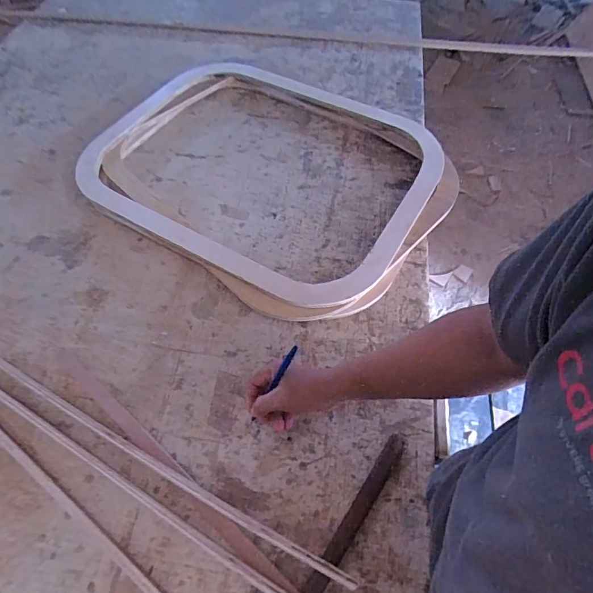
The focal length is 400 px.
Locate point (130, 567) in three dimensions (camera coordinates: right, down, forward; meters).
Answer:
(-0.201, 0.328, 0.487)

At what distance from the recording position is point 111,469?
53.6 centimetres

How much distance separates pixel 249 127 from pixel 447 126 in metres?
1.480

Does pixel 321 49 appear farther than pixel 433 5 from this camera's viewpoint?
No

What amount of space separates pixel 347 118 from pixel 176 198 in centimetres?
43.1

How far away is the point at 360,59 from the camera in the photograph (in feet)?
3.512

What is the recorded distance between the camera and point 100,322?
67.5 centimetres

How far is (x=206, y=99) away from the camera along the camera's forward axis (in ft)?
3.201

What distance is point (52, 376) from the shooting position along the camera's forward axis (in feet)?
2.059

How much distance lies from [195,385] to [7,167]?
666 millimetres

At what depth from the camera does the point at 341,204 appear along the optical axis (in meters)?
0.809

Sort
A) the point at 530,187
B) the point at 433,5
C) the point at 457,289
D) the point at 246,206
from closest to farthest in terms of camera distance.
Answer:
the point at 246,206
the point at 457,289
the point at 530,187
the point at 433,5

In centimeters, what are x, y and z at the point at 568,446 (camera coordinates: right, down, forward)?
(13.6, 7.5, 20.2)

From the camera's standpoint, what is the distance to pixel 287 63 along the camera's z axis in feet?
3.535

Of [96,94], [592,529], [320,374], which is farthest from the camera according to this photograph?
[96,94]

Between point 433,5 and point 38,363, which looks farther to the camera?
point 433,5

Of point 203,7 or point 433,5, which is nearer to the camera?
point 203,7

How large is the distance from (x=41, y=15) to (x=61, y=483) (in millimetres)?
1352

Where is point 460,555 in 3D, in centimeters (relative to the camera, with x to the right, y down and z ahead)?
(13.1, 20.7, 32.1)

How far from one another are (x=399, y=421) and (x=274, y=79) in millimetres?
856

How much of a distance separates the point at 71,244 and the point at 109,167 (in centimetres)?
19.7

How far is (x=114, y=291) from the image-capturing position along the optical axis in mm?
705

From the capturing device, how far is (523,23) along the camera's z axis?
78.94 inches
